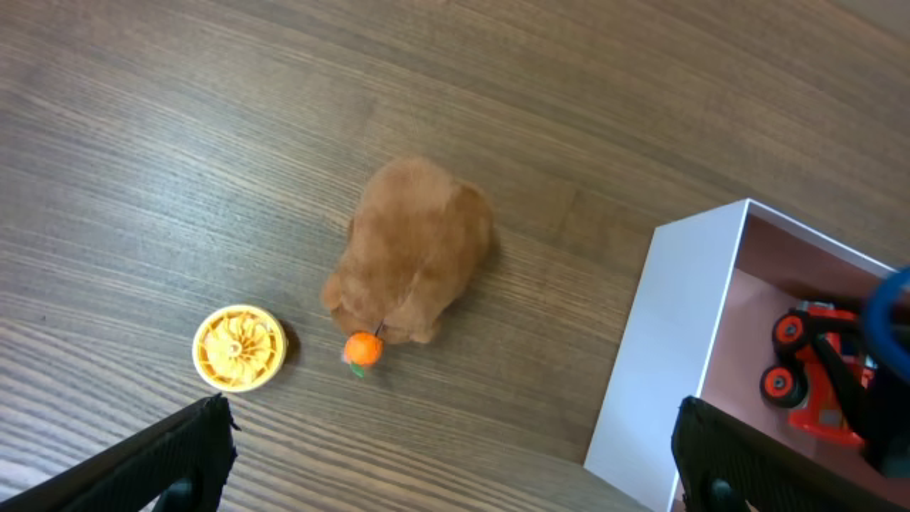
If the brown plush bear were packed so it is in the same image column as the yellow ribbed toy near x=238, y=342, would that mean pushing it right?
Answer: no
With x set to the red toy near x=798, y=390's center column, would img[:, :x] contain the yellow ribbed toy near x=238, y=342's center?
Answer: yes
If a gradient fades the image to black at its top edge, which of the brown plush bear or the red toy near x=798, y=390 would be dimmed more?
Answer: the brown plush bear
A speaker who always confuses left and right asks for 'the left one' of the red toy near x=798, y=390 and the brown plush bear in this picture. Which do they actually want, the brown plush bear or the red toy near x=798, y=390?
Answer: the red toy
